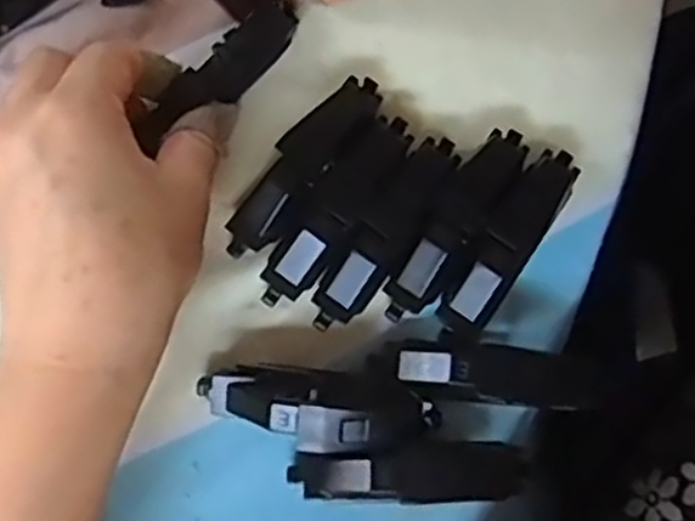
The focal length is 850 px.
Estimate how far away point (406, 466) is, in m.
0.275
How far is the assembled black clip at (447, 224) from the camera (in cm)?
30.8
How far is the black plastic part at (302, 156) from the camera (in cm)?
31.5
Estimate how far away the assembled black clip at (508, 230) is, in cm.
30.6
